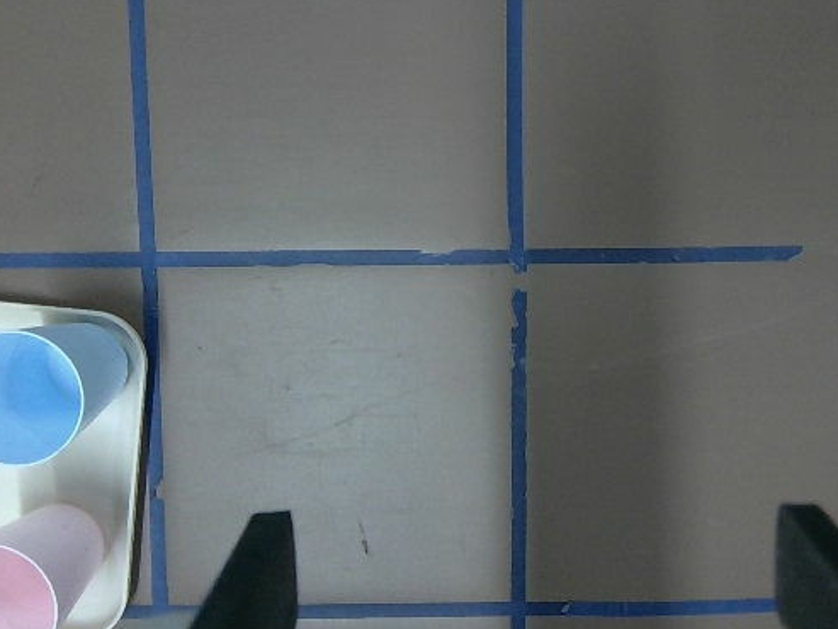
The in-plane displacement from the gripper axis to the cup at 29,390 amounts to 0.287 meters to the left and 0.071 meters down.
